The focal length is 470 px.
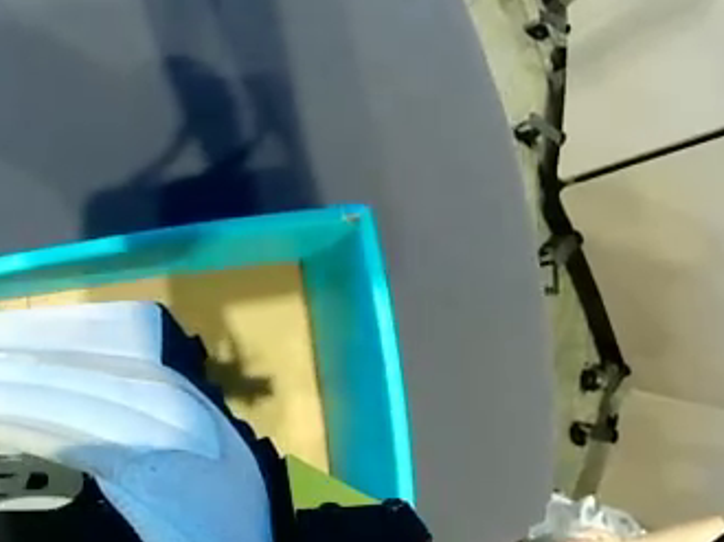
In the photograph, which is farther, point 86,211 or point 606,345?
point 606,345

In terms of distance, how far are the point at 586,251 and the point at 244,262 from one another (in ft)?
4.21

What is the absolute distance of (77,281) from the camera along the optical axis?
253 millimetres

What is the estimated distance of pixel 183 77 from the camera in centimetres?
33.6

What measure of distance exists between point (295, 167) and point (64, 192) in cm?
18.4

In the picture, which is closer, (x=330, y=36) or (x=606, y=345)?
(x=330, y=36)

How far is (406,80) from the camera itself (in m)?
0.41

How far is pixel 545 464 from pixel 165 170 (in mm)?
456

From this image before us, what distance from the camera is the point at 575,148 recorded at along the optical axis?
126.7 centimetres

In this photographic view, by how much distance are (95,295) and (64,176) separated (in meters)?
0.10

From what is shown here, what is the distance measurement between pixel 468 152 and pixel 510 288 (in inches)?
5.16

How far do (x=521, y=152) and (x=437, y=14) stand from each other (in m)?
1.10

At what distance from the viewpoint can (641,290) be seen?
116.9 cm

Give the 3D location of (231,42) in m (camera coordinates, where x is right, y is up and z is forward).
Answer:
(-0.103, 0.197, 0.352)

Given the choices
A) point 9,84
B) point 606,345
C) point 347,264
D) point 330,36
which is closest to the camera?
point 347,264

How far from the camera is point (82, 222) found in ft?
0.99

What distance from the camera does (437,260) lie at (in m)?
0.40

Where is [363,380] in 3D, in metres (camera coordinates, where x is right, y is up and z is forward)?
(0.002, -0.061, 0.258)

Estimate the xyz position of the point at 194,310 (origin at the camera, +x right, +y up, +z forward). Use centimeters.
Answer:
(-12.1, -2.9, 32.1)

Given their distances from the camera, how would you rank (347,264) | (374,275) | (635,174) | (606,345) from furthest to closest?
(606,345) > (635,174) > (347,264) > (374,275)

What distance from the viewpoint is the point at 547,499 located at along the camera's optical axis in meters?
0.43

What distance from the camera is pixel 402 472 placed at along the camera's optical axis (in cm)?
22.5

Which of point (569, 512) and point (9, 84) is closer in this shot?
point (9, 84)
